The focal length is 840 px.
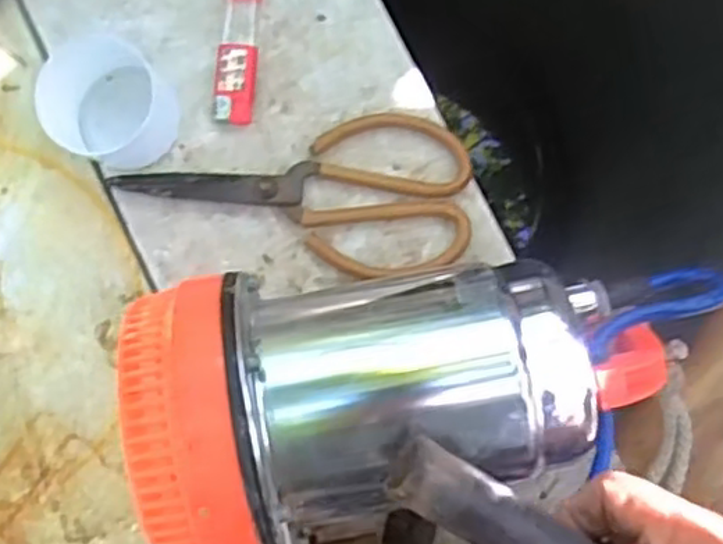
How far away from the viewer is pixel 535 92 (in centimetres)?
109.1

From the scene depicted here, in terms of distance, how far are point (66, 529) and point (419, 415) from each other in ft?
0.822

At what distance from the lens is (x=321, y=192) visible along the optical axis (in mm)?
488

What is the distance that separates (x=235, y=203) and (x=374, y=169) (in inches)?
3.29

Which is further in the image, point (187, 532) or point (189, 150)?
point (189, 150)

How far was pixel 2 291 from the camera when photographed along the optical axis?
0.501 meters

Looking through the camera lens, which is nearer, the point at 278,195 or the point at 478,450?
the point at 478,450

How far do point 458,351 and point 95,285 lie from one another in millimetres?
241

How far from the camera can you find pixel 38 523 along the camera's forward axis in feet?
1.597

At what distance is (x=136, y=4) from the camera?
1.658ft

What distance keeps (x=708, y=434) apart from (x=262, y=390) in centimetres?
26.6

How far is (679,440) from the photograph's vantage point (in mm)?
446

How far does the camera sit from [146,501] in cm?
34.4

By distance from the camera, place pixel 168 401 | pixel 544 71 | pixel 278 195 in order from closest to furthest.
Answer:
pixel 168 401 → pixel 278 195 → pixel 544 71

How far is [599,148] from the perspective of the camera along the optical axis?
1.026 metres

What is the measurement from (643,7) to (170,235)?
65.4cm

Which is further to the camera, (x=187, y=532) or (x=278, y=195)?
(x=278, y=195)

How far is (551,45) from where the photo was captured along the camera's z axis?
1.028 meters

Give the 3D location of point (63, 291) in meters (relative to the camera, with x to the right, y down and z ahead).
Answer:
(-0.178, 0.012, 0.494)

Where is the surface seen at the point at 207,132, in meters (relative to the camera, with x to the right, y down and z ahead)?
(-0.092, -0.083, 0.495)

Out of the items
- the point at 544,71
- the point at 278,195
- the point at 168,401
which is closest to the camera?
the point at 168,401

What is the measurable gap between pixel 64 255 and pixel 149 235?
53 mm

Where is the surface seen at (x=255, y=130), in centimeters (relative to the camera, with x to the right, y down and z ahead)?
(-6.3, -8.4, 49.2)
